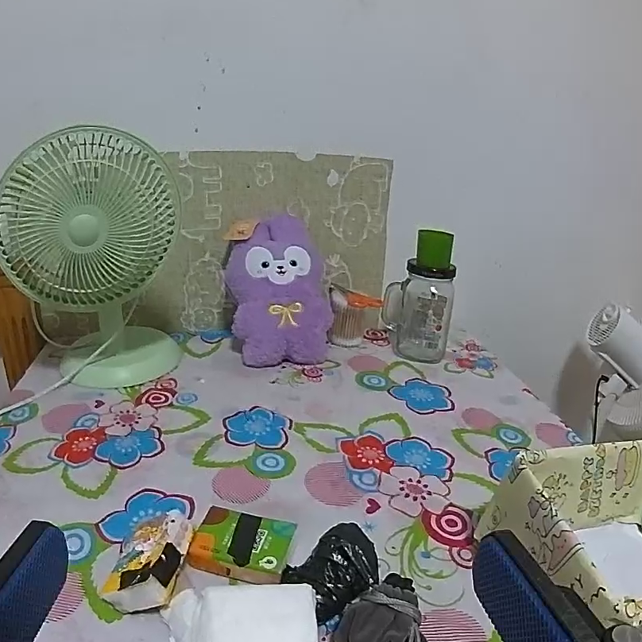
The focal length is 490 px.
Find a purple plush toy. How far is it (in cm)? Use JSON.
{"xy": [279, 300], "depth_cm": 65.7}
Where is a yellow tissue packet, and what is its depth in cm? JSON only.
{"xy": [144, 562], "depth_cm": 31.6}
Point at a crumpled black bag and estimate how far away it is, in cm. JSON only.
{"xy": [338, 562], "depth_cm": 32.0}
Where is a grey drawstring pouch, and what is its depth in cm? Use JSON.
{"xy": [378, 630], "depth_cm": 27.7}
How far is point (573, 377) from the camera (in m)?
0.931
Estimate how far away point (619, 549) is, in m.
0.341
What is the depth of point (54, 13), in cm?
52.4
